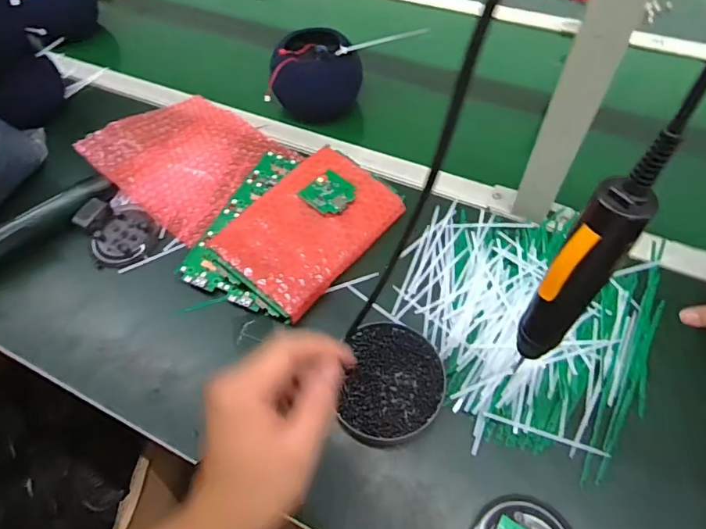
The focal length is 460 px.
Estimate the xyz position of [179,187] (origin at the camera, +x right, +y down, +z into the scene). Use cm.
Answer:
(-22.9, -10.2, 60.4)

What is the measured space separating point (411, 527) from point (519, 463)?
0.367 feet

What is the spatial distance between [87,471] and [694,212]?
116.0 centimetres

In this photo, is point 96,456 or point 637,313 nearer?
point 637,313

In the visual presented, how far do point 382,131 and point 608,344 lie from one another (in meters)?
0.461

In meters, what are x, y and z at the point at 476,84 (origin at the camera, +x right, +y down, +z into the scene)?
(0.194, -0.283, 0.713)

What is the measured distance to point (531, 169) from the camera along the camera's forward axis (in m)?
0.496

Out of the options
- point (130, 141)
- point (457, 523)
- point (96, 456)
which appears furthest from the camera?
point (96, 456)

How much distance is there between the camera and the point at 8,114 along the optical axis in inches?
25.24

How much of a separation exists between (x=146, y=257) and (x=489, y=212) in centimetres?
42.5

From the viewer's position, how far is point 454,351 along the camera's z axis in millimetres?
474

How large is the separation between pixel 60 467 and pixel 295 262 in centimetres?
76.0

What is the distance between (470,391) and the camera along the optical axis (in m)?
0.451

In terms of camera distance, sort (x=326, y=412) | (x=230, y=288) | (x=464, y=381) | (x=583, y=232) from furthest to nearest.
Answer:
(x=230, y=288), (x=464, y=381), (x=326, y=412), (x=583, y=232)

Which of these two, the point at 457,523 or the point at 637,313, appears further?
the point at 637,313

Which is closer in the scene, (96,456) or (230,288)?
(230,288)

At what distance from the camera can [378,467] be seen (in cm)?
43.1

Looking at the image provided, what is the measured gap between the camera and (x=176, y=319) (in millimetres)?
575

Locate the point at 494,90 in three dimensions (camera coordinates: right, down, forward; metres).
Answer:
(0.221, -0.273, 0.709)

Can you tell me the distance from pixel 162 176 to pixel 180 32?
449 mm

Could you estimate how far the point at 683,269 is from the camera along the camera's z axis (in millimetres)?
519

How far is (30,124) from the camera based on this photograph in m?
0.673

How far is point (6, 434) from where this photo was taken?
906 mm
